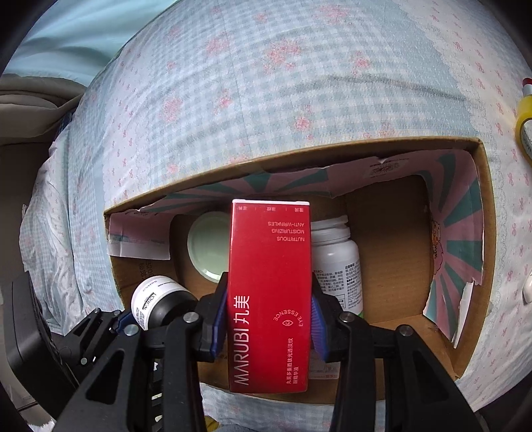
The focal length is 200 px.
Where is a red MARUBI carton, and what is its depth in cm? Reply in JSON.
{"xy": [269, 292], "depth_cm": 8.9}
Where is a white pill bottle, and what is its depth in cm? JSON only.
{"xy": [336, 263], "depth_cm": 14.4}
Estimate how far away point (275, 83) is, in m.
0.179
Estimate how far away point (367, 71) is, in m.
0.142
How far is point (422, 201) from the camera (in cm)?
14.3
